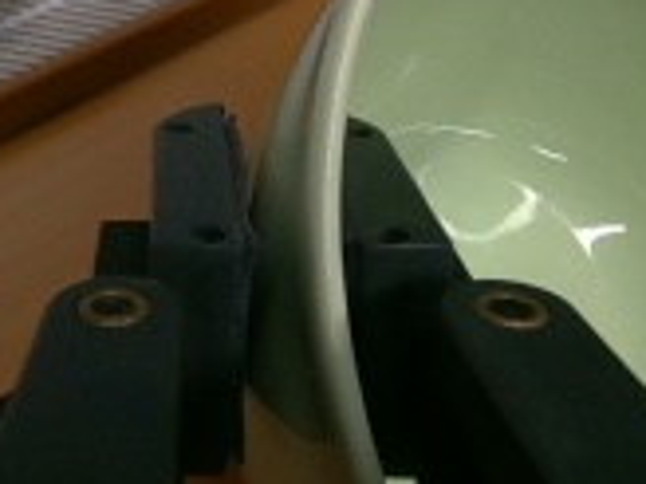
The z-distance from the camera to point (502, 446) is 62 millimetres.
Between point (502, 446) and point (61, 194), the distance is 110 millimetres.
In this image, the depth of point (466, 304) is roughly 74 millimetres.
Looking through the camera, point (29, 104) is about 149 millimetres away.
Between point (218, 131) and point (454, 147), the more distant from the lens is point (454, 147).
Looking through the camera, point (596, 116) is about 155 millimetres away.
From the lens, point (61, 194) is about 152 millimetres away.
